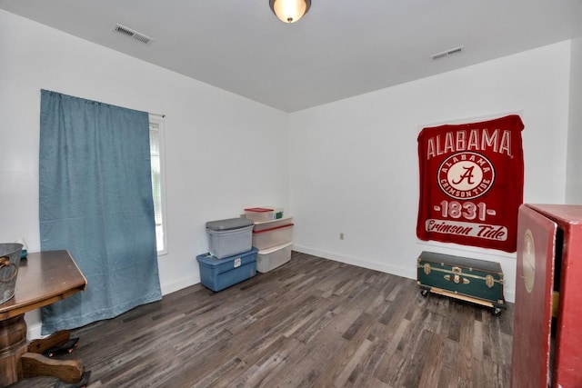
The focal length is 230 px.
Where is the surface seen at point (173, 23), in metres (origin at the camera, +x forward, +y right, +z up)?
(1.92, -0.98, 1.42)

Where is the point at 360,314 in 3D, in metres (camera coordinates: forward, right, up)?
(2.32, 0.70, -1.22)

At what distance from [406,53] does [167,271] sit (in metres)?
3.58

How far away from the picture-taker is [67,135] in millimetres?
2033

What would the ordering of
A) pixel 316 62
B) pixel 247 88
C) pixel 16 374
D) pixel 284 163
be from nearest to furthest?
1. pixel 16 374
2. pixel 316 62
3. pixel 247 88
4. pixel 284 163

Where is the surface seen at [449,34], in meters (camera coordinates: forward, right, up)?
(2.06, 1.41, 1.43)

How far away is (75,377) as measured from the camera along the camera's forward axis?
148 cm

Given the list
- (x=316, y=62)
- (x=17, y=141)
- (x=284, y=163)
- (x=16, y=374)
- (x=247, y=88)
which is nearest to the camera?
(x=16, y=374)

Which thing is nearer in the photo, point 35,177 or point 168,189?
point 35,177

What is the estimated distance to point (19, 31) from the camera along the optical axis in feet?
6.04

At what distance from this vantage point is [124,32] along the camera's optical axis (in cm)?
203

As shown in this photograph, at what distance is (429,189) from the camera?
295 centimetres

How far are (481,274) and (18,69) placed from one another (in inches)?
178

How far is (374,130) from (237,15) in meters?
2.33

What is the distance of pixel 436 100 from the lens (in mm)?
2883

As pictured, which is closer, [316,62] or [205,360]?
[205,360]

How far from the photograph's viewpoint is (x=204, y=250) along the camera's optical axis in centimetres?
309

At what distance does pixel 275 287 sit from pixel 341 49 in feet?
9.13

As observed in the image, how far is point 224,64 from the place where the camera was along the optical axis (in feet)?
8.52

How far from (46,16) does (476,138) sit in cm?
420

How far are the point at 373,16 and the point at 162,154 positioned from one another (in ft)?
8.19

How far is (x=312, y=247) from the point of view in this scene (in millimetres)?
4203

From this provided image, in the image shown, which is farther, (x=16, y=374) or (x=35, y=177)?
(x=35, y=177)
